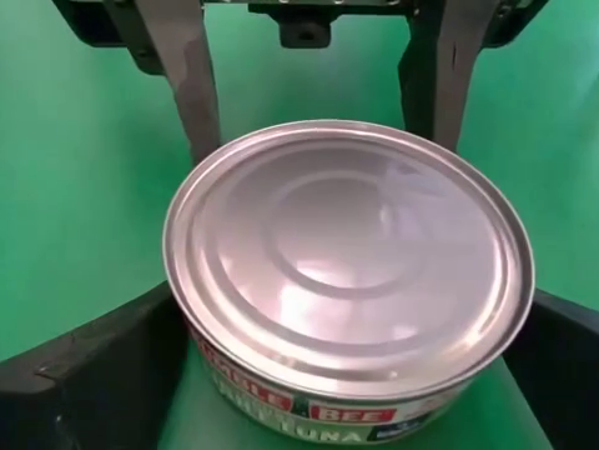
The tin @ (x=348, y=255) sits 3cm from the gripper's fingertips.
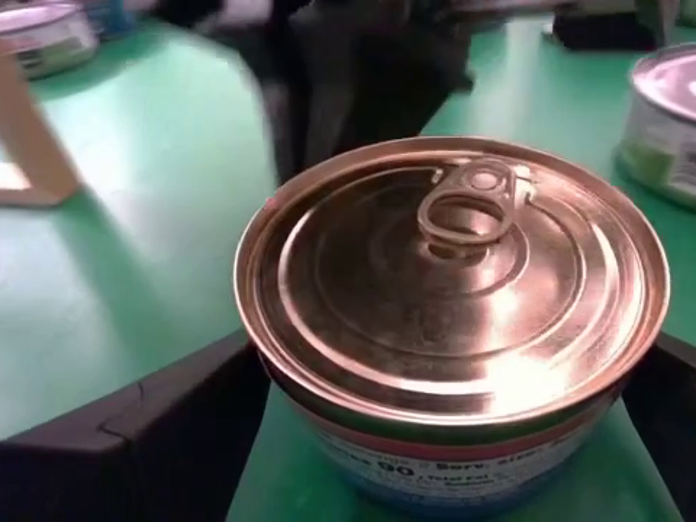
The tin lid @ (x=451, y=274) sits 3cm from the gripper's fingertips.
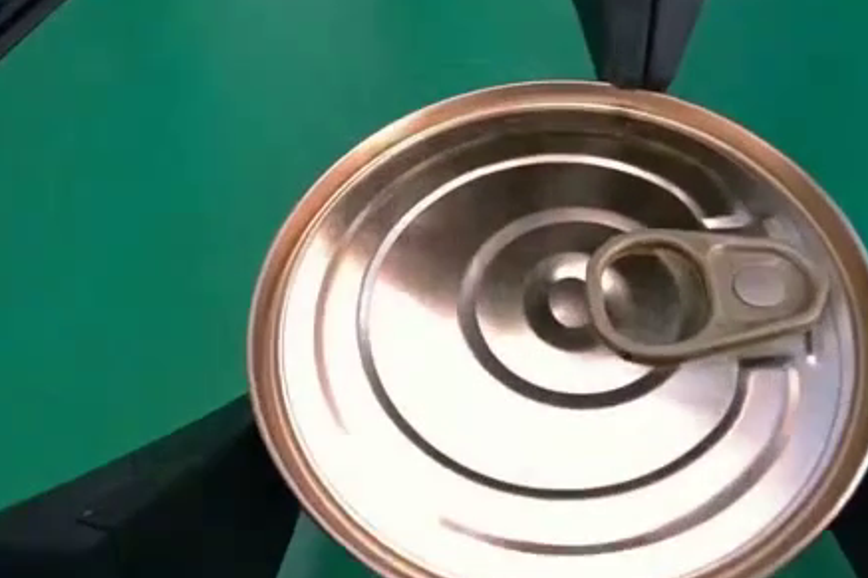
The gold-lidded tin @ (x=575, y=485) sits 3cm from the gripper's fingertips.
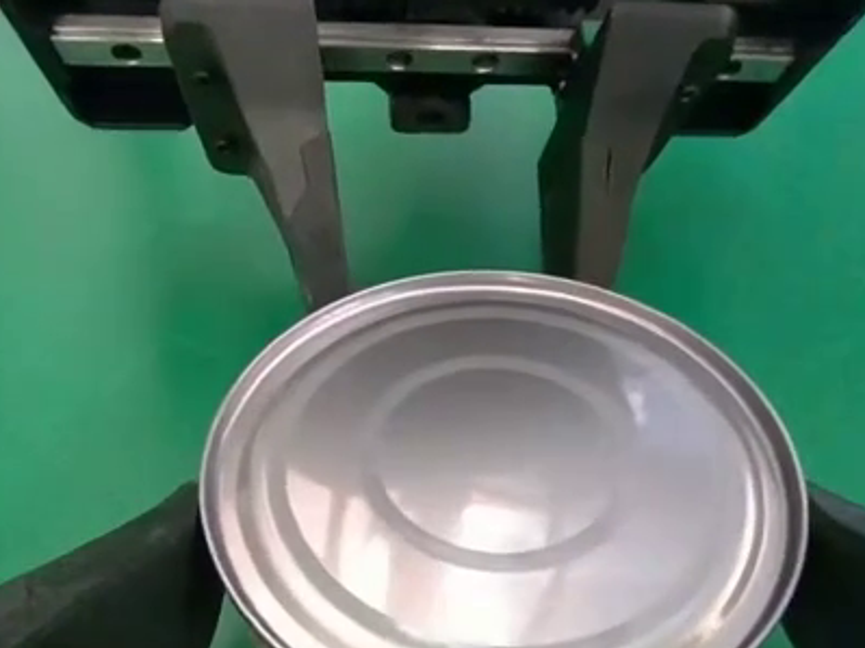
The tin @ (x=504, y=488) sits 2cm from the gripper's fingertips.
